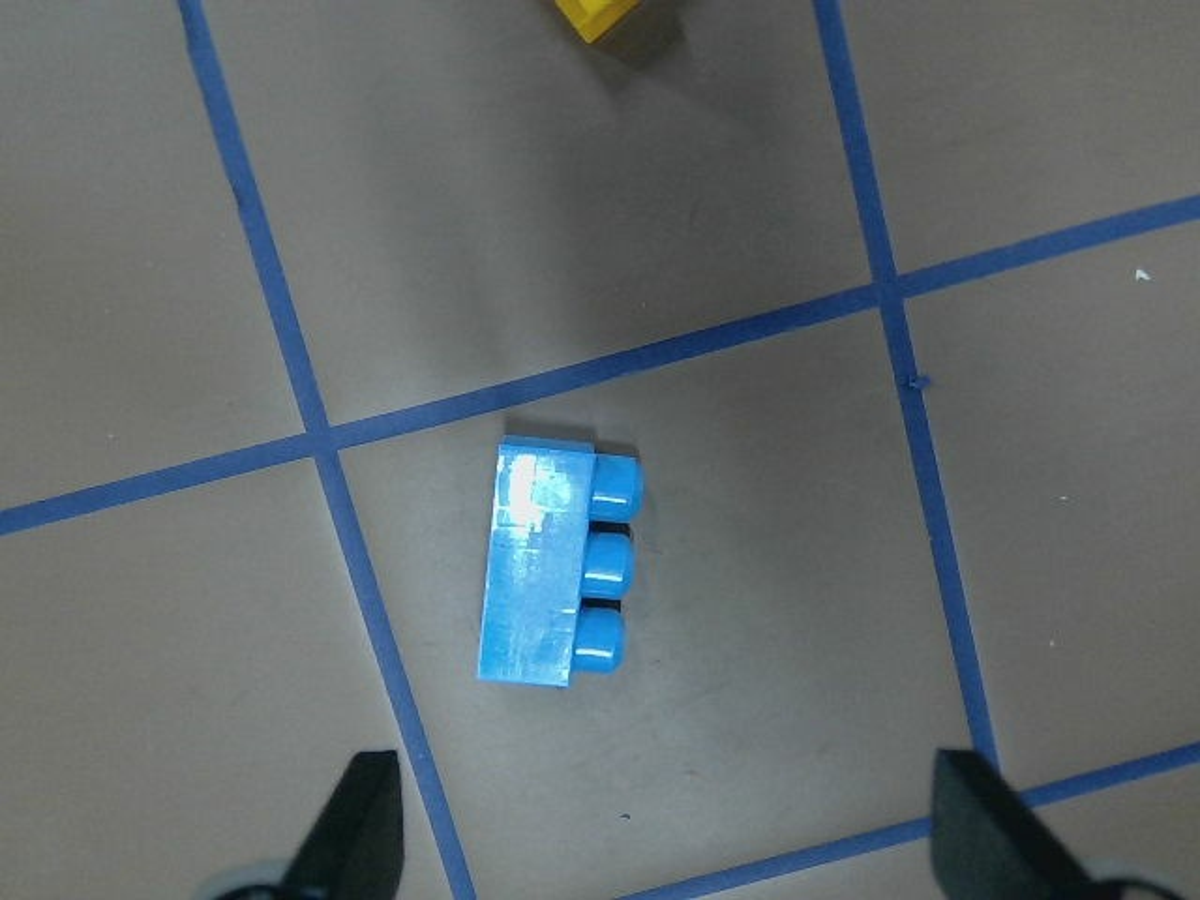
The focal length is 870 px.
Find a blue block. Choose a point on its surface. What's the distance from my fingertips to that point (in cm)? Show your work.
Where the fingertips would meet: at (672, 765), depth ≈ 16.0 cm
Blue block: at (555, 486), depth ≈ 33.2 cm
Ahead = object depth - fingertip depth = 33.2 - 16.0 = 17.2 cm
Right of the fingertips ≈ -3.1 cm
Down from the fingertips ≈ -4.5 cm
Total distance = sqrt(ahead^2 + right^2 + down^2) = sqrt(17.2^2 + (-3.1)^2 + (-4.5)^2) = 18.0 cm
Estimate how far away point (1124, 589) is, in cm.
37.8
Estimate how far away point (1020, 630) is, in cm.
37.9
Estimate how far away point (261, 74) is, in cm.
33.5
